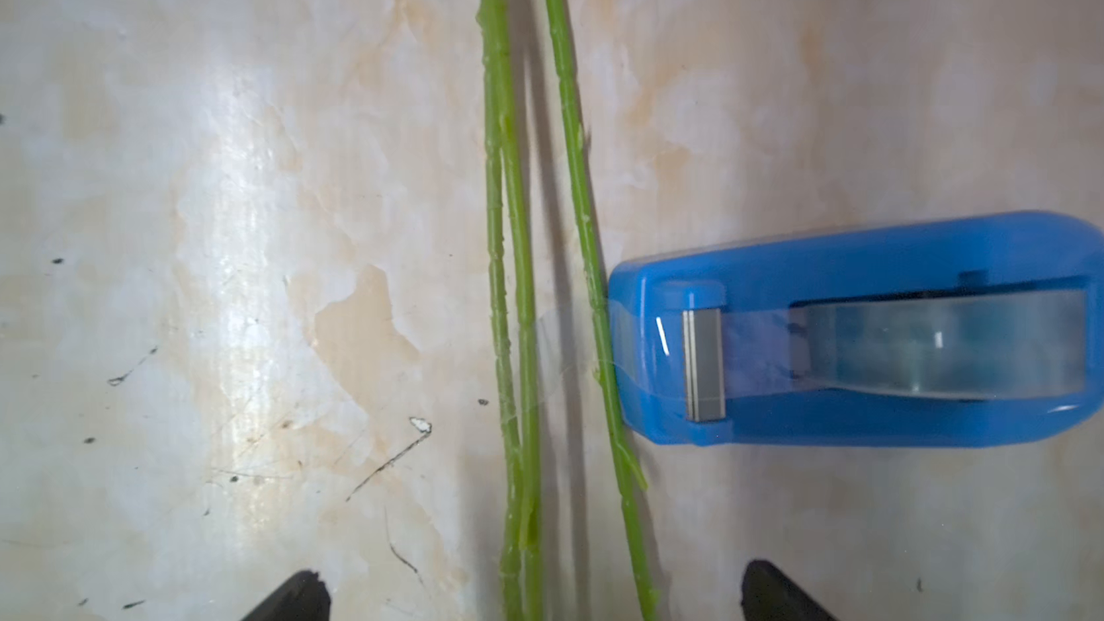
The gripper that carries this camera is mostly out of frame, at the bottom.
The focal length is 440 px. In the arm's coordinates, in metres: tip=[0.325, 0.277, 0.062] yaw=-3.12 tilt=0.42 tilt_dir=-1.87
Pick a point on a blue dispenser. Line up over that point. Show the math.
Blue dispenser: pixel (935, 333)
Where the gripper would land: (514, 491)
Offset right in the picture ≈ 0.086 m
Offset up in the picture ≈ 0.052 m
Picture right, in the arm's axes = (cos(yaw), sin(yaw)) = (cos(-3.12), sin(-3.12)) = (-1.000, -0.022)
Picture up, in the arm's axes = (-sin(yaw), cos(yaw)) = (0.022, -1.000)
Move = offset right × picture right + offset up × picture up = 0.086 × (-1.000, -0.022) + 0.052 × (0.022, -1.000) = (-0.085, -0.054) m
New position = tip + move = (0.325, 0.277) + (-0.085, -0.054) = (0.240, 0.223) m
Length of the move = √((-0.085)² + (-0.054)²) = 0.101 m
Already lined up (within 0.02 m)? 0.101 ≥ 0.02, so no
